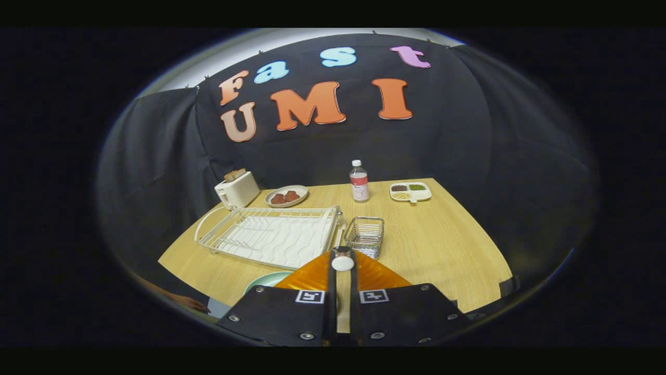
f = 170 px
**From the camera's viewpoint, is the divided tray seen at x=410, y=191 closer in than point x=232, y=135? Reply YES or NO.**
YES

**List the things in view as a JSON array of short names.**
["white toaster", "plate of brown food", "white dish rack", "wire basket", "bottle with white cap", "divided tray", "wooden table", "black curtain", "colourful letters", "gripper"]

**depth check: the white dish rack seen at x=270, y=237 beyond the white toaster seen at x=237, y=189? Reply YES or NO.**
NO

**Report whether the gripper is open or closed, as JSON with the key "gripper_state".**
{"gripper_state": "closed"}

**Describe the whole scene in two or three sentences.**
A gripper with orange fingers reaches over a light wooden table in front of a black curtain. On the table are a white dish rack, a wire basket, a white toaster, a plate of brown food, a bottle with a white cap and a divided tray. Colourful letters on the curtain spell "Fast UMI".

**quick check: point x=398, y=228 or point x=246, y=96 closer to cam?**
Point x=398, y=228

